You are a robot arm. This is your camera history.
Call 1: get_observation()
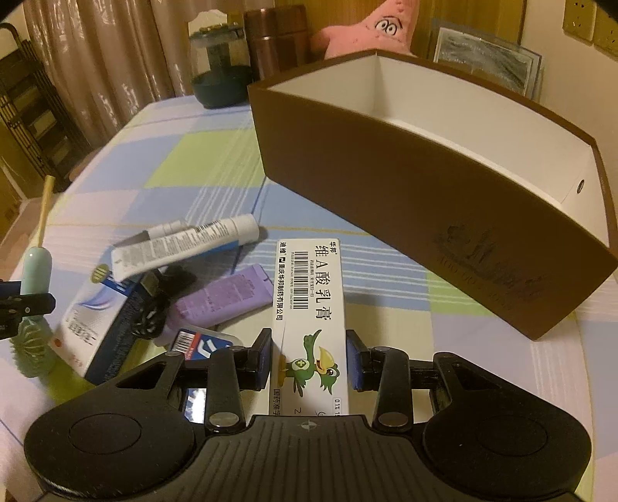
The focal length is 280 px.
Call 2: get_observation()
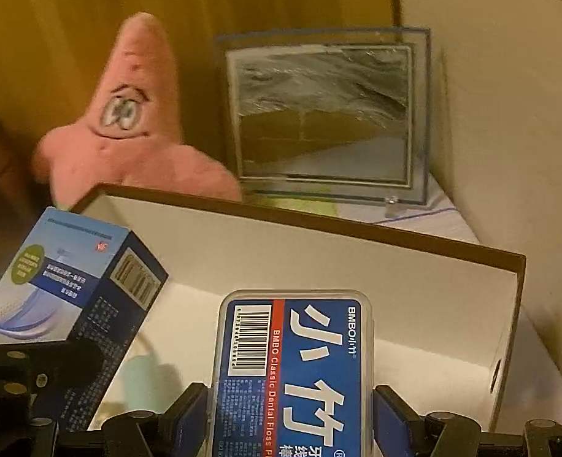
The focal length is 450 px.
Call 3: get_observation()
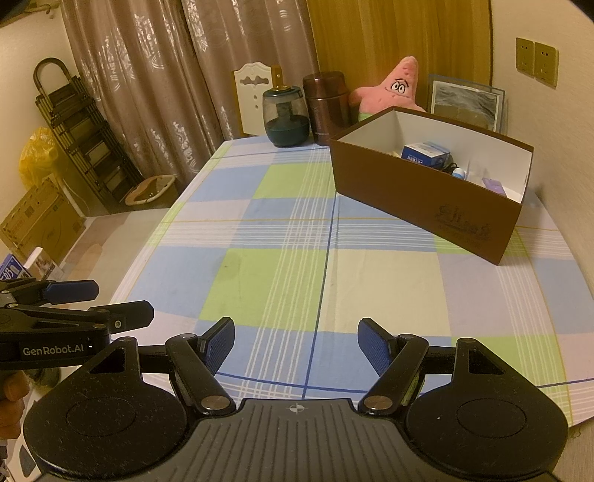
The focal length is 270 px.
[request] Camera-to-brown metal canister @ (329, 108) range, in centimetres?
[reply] 62.1
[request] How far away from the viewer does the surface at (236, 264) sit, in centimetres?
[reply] 44.9
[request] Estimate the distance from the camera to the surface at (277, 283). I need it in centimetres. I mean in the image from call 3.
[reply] 40.7
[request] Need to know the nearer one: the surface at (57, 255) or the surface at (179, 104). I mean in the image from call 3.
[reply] surface at (57, 255)
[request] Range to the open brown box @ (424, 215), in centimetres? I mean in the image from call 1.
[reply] 20.2
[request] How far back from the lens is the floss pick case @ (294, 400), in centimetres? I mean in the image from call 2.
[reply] 12.2
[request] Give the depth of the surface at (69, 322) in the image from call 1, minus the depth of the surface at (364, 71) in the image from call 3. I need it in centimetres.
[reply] -42.4
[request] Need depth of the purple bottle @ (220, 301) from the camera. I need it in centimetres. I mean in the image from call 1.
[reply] 21.7
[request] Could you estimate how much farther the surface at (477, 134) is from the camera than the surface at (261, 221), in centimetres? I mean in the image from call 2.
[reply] 6.5
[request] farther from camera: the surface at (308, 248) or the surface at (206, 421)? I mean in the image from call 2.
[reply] surface at (308, 248)
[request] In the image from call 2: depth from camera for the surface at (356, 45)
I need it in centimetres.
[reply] 40.3
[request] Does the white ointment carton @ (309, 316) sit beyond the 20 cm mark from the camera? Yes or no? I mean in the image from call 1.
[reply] No.
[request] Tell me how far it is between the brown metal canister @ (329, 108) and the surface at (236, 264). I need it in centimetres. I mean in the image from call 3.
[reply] 46.0
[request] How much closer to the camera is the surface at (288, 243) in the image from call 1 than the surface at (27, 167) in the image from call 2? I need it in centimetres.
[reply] 29.6
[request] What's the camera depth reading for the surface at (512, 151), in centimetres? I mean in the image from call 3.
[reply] 39.4
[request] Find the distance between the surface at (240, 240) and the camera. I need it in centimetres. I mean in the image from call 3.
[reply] 49.0
